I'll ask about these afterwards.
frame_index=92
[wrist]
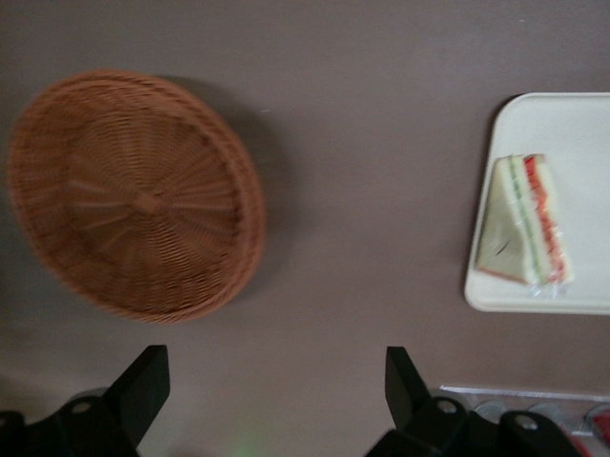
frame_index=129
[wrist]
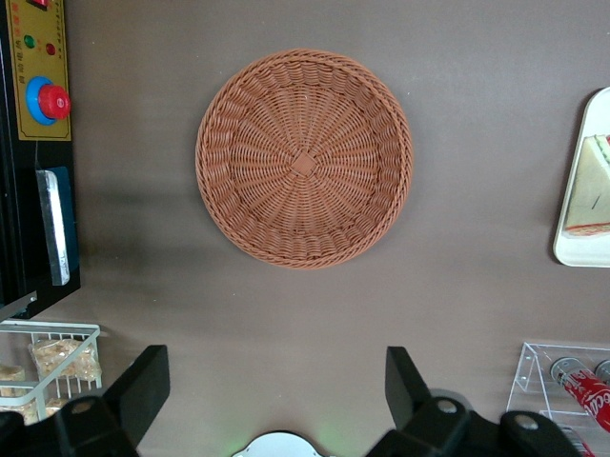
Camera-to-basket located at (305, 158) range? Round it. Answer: Looks like 54 centimeters.
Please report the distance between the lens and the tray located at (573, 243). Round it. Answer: I'd say 57 centimeters.
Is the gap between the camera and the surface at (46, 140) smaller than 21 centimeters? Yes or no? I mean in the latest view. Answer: no
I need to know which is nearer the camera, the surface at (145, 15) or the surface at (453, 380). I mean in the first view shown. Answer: The closer one is the surface at (145, 15).
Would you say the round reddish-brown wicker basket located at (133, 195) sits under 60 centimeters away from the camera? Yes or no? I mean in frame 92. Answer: yes
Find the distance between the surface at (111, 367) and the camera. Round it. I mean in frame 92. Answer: Looks like 58 centimeters.
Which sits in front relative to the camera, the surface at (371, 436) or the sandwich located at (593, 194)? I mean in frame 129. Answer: The sandwich located at (593, 194), I think.
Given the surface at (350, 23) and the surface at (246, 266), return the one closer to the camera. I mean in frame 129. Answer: The surface at (350, 23) sits closer.
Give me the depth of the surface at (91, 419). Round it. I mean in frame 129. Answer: It's 10 centimeters away.
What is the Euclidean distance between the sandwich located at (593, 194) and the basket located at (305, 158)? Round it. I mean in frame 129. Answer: Approximately 43 centimeters.
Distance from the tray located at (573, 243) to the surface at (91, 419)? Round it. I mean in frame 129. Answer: ~67 centimeters
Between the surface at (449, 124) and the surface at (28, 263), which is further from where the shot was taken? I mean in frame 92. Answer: Looks like the surface at (28, 263).
